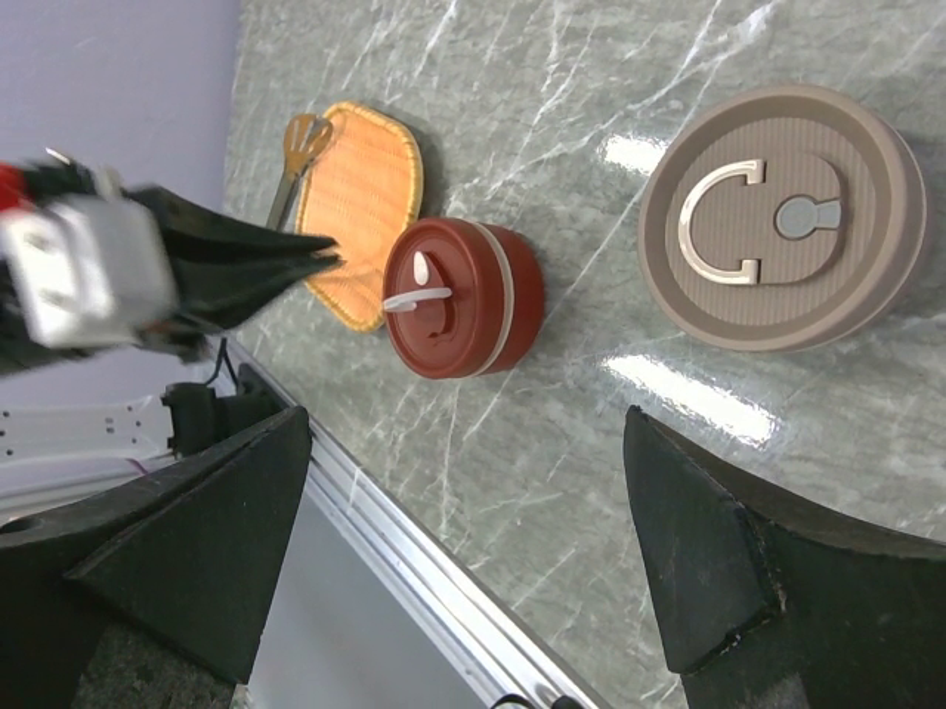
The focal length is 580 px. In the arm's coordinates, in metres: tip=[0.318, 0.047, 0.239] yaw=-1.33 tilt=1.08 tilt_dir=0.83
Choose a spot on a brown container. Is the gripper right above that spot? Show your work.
Brown container: at (464, 291)
Going straight down, the gripper lands at: (789, 371)
Gap right in the picture ≈ -0.183 m
Gap up in the picture ≈ 0.046 m
Picture right, in the arm's axes = (cos(yaw), sin(yaw)) = (cos(-1.33), sin(-1.33)) = (0.238, -0.971)
Picture up, in the arm's axes = (-sin(yaw), cos(yaw)) = (0.971, 0.238)
Move = gap right × picture right + gap up × picture up = -0.183 × (0.238, -0.971) + 0.046 × (0.971, 0.238) = (0.001, 0.189) m
Target = tip + move = (0.318, 0.047) + (0.001, 0.189) = (0.319, 0.236) m
Distance to move = √(0.001² + 0.189²) = 0.189 m
Lined up (within 0.02 m)? 0.189 ≥ 0.02, so no
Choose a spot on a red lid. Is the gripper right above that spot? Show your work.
Red lid: at (445, 338)
Going straight down, the gripper lands at: (789, 371)
Gap right in the picture ≈ -0.203 m
Gap up in the picture ≈ 0.014 m
Picture right, in the arm's axes = (cos(yaw), sin(yaw)) = (cos(-1.33), sin(-1.33)) = (0.238, -0.971)
Picture up, in the arm's axes = (-sin(yaw), cos(yaw)) = (0.971, 0.238)
Move = gap right × picture right + gap up × picture up = -0.203 × (0.238, -0.971) + 0.014 × (0.971, 0.238) = (-0.035, 0.200) m
Target = tip + move = (0.318, 0.047) + (-0.035, 0.200) = (0.283, 0.247) m
Distance to move = √((-0.035)² + 0.200²) = 0.203 m
Lined up (within 0.02 m)? 0.203 ≥ 0.02, so no
